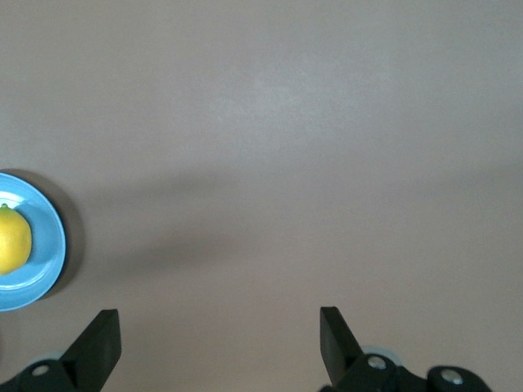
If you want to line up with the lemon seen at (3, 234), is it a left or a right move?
left
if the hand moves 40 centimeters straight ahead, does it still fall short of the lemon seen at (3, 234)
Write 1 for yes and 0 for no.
0
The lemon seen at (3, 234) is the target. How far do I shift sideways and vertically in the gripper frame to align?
29.3 centimeters to the left, 3.1 centimeters down
